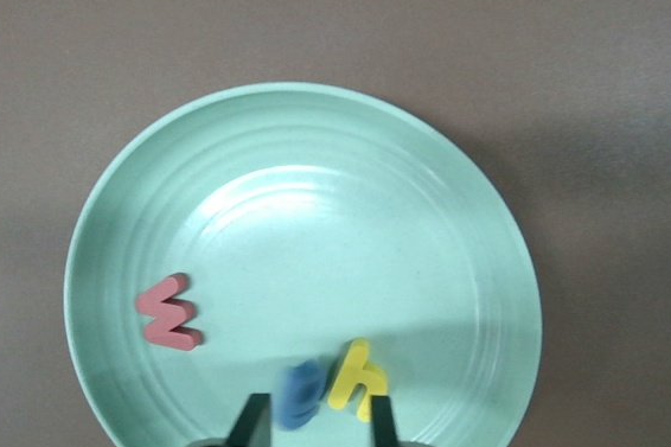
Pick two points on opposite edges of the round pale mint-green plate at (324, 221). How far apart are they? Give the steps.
Real span ≈ 19.2 cm
Edges: (67, 272), (535, 279)
Span in the image = √((535 − 67)² + (279 − 272)²) = 468 px
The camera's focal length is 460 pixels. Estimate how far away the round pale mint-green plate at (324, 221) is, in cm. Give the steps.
Depth = focal length × real span / span in the image = 460 × 19.2 / 468 = 18.9 cm
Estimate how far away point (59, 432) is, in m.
0.245
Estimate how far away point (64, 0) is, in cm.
19.8
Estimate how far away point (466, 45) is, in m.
0.183
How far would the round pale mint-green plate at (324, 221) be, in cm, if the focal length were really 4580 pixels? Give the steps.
Depth = focal length × real span / span in the image = 4580 × 19.2 / 468 = 187.9 cm
